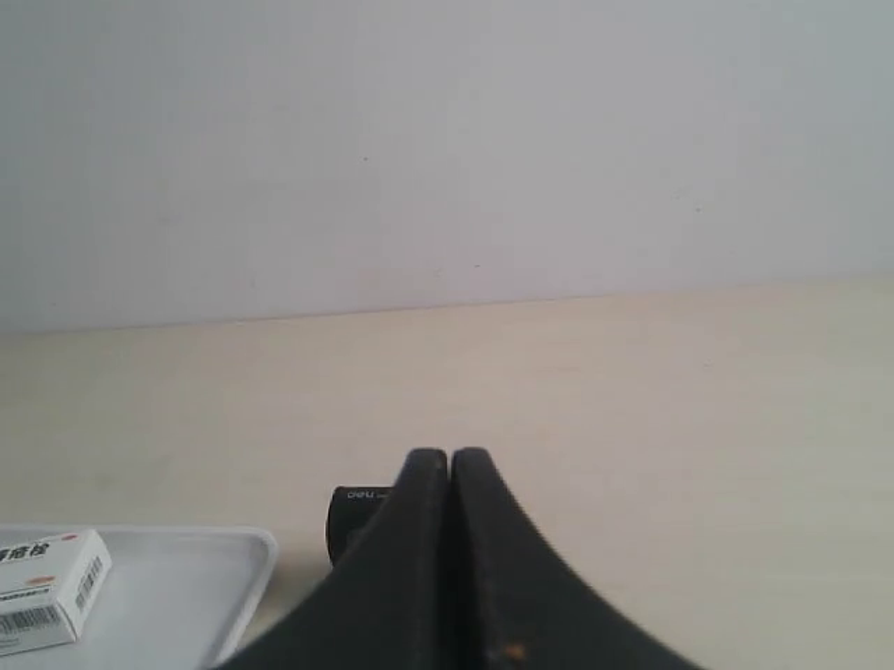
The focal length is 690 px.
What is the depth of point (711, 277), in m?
0.64
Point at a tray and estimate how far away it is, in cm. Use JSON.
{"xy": [210, 579], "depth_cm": 40.5}
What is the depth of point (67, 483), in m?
0.52
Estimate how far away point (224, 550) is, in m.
0.42
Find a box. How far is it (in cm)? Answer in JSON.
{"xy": [49, 585], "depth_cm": 36.5}
